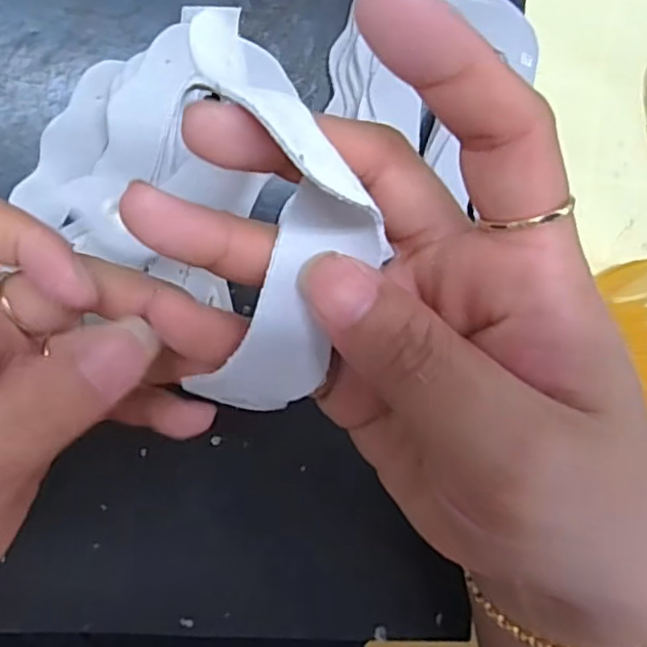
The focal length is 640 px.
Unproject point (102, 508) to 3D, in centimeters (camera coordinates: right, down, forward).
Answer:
(-9.7, 7.8, 28.5)

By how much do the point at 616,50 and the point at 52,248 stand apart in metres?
0.31

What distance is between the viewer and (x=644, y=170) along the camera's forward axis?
1.143 feet

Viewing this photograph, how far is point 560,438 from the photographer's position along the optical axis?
0.14 m

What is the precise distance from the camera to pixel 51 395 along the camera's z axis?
0.468 feet

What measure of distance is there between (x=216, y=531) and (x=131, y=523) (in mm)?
38

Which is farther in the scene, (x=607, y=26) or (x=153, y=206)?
(x=607, y=26)

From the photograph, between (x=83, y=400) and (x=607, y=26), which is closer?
(x=83, y=400)

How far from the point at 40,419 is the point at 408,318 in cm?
8.4

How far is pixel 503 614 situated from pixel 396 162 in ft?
0.49

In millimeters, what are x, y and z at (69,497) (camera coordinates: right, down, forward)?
(-110, 73, 280)

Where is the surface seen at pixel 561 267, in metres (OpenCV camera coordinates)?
(0.048, -0.012, 0.138)

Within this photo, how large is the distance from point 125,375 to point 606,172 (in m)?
0.29

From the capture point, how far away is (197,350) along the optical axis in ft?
0.48

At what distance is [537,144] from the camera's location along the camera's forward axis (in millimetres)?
130

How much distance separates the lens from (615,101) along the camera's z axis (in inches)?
13.36

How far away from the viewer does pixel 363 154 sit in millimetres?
147

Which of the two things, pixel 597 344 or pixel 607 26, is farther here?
pixel 607 26

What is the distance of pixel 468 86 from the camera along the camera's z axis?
0.404ft

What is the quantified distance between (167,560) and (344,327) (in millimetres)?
198

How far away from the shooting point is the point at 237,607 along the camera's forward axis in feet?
1.00
